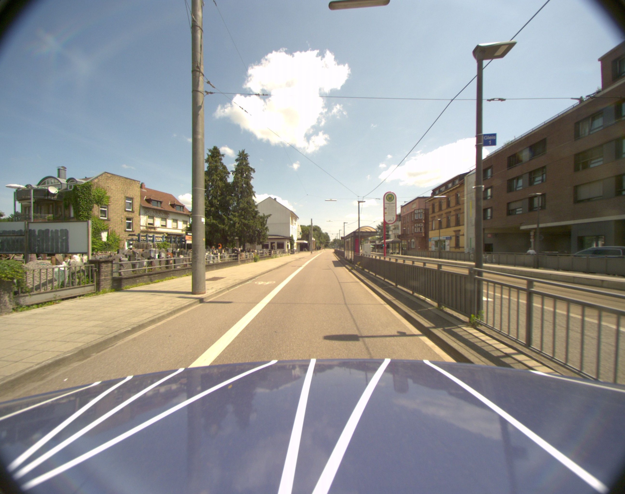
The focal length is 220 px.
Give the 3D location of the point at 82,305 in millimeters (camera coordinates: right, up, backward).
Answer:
(-6186, -1509, -5882)

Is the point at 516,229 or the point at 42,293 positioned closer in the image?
the point at 42,293

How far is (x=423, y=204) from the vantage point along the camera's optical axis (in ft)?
183

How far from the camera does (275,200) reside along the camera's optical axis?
176 feet

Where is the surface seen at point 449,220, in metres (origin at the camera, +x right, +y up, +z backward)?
(26.18, 5.52, -42.42)

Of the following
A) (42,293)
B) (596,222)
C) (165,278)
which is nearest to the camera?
(42,293)

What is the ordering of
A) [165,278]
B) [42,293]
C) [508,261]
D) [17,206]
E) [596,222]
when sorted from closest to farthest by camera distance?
[42,293], [165,278], [508,261], [596,222], [17,206]

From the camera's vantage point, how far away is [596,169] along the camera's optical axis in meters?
18.6

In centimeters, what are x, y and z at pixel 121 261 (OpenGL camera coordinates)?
(-1055, -68, -1205)

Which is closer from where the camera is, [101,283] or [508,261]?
[101,283]

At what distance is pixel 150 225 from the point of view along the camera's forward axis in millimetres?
36934

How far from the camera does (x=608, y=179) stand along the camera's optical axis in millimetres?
17830

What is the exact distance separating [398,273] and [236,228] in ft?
85.6

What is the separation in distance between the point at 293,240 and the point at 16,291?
156 feet

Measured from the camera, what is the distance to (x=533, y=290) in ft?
29.1

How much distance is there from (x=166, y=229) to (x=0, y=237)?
3674cm

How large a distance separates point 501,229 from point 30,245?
44.9m

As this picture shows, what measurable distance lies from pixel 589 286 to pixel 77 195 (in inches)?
1822

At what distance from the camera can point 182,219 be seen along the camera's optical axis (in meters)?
42.6

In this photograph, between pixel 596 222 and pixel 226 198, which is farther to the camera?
pixel 226 198

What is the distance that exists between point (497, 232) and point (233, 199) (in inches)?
1520

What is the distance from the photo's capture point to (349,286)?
9177 mm

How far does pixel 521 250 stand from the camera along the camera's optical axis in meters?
32.5
